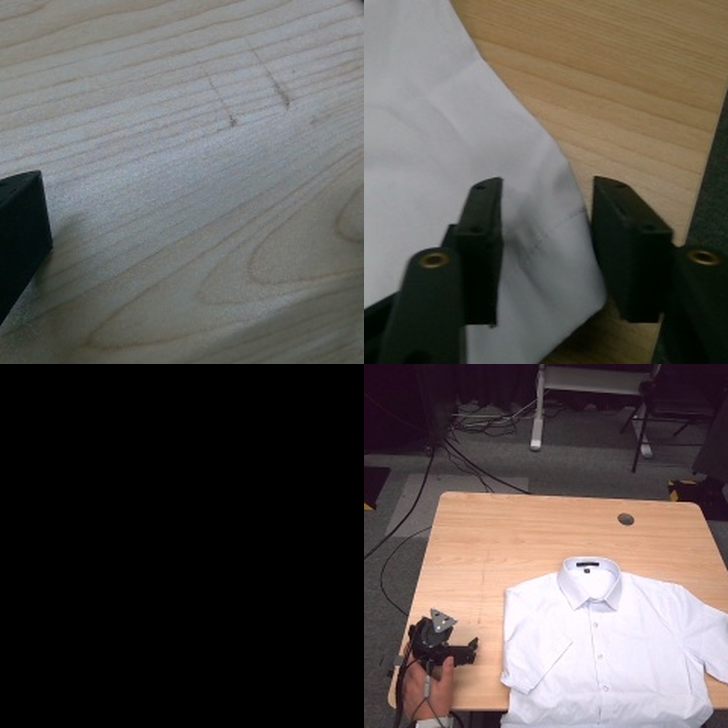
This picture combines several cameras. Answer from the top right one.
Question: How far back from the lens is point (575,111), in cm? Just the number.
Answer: 13.5

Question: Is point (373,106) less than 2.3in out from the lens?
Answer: No.

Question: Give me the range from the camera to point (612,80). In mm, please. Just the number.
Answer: 143

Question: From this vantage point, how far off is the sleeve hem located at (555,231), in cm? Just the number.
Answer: 9.1

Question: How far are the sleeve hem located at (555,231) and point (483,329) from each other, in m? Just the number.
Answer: 0.031

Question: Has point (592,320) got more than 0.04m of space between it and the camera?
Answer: Yes.

